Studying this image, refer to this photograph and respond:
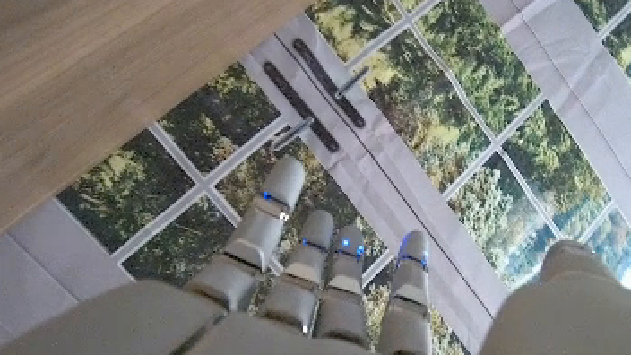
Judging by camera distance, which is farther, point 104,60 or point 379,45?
point 379,45

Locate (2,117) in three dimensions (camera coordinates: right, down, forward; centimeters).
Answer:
(-19.8, -3.2, 31.8)

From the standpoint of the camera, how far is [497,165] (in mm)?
544

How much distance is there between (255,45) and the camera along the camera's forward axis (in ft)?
1.721

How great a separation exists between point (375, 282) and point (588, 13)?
53.8cm

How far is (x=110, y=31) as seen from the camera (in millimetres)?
324

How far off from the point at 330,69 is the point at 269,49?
0.244 ft

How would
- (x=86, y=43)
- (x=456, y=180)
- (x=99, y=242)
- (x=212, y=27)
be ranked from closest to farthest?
1. (x=86, y=43)
2. (x=212, y=27)
3. (x=99, y=242)
4. (x=456, y=180)

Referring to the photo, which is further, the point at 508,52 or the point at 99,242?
the point at 508,52

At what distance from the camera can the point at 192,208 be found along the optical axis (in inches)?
19.09

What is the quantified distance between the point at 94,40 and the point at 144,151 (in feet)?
0.608

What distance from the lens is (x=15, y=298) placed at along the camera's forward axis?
449 millimetres

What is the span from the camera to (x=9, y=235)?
18.05 inches

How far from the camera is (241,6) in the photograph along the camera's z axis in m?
0.425

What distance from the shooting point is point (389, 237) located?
0.503 metres

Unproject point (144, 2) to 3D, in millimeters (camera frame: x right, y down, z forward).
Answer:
(-111, -107, 324)

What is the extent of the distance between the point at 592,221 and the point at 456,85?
0.293 m

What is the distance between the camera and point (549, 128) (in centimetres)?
56.7

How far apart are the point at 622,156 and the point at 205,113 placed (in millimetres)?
620

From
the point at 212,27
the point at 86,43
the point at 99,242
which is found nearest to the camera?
the point at 86,43

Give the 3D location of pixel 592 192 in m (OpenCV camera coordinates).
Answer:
(0.434, 0.018, 0.557)

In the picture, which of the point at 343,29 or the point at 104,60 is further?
the point at 343,29

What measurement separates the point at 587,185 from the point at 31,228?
70.8cm
